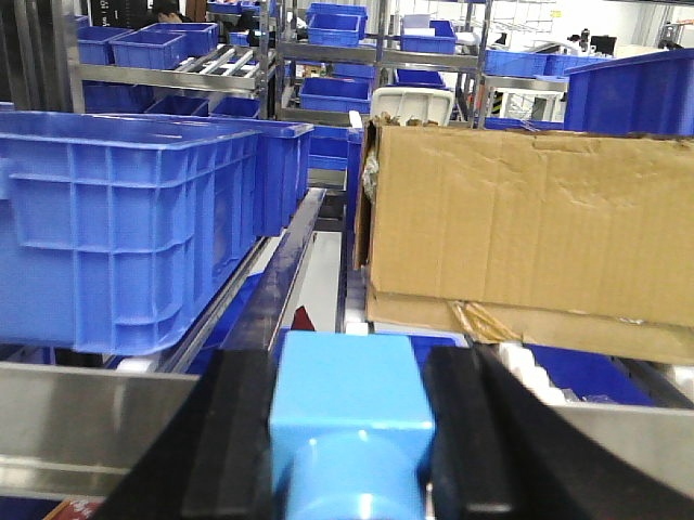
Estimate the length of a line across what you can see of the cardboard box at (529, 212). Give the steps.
Physical size: about 18.6 cm
Endpoints: (522, 336), (535, 134)
Apparent size = sqrt((535 - 522)^2 + (336 - 134)^2) = 202 px
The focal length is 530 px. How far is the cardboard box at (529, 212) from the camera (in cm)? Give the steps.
Depth = focal length * physical size / apparent size = 530 * 18.6 / 202 = 48.8 cm
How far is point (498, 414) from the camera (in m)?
0.091
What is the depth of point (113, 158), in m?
0.370
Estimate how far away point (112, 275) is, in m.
0.390
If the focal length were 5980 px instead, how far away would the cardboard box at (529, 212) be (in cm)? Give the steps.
Depth = focal length * physical size / apparent size = 5980 * 18.6 / 202 = 550.6 cm
